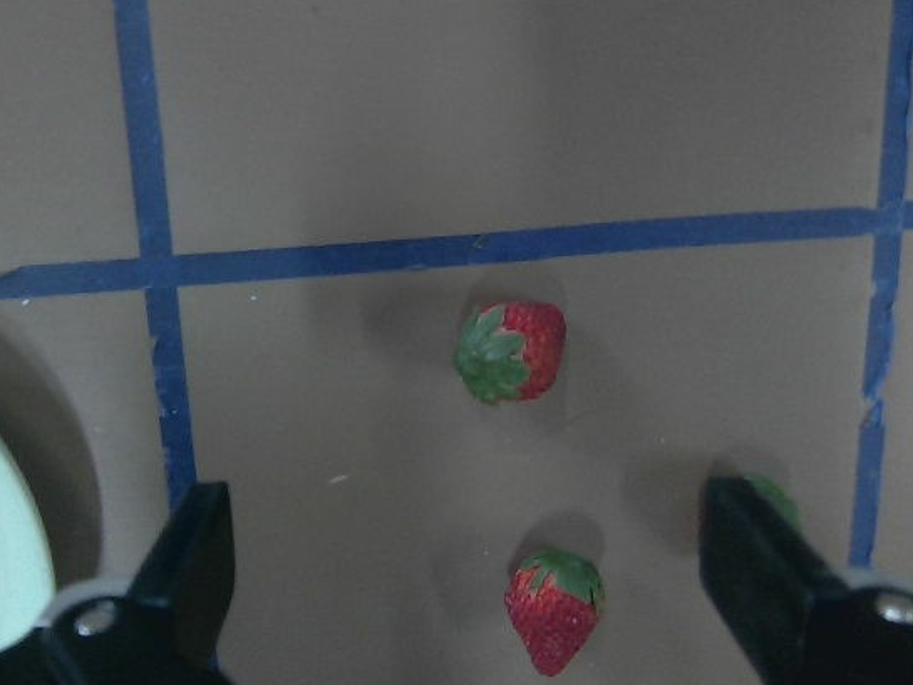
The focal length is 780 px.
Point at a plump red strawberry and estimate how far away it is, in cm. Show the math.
Location: (553, 598)
Edges: (524, 646), (583, 558)
Apparent size = sqrt((583 - 524)**2 + (646 - 558)**2) = 106 px
Actual size ~ 3.4 cm
Distance from the camera = focal length * actual size / apparent size = 780 * 3.4 / 106 = 25.0 cm
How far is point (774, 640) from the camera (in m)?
0.115
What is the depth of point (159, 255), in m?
0.240
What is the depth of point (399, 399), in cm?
25.7
